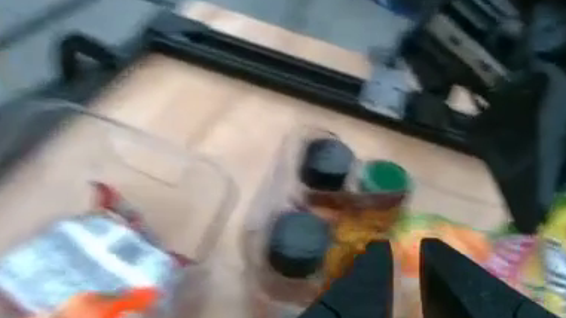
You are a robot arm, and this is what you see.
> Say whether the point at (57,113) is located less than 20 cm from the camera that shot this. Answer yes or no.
No.
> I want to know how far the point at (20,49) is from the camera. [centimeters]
Depth: 206.0 cm.
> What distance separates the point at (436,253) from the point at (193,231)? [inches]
Looks like 14.5 in.
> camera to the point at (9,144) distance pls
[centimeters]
Its depth is about 47.6 cm.
